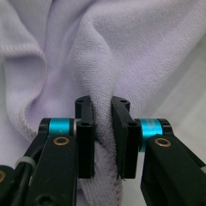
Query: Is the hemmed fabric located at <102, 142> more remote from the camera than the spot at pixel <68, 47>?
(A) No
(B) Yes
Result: A
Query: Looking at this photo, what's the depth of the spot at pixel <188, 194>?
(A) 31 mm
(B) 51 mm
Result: B
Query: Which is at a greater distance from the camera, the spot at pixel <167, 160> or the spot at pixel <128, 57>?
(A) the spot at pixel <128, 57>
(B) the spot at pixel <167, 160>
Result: A
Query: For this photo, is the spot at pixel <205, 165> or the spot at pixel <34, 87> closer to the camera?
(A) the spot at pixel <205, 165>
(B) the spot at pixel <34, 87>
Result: A
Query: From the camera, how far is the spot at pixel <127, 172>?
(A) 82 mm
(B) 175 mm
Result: A
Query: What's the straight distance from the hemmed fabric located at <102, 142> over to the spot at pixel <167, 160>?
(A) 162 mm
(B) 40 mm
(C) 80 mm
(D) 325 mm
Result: B
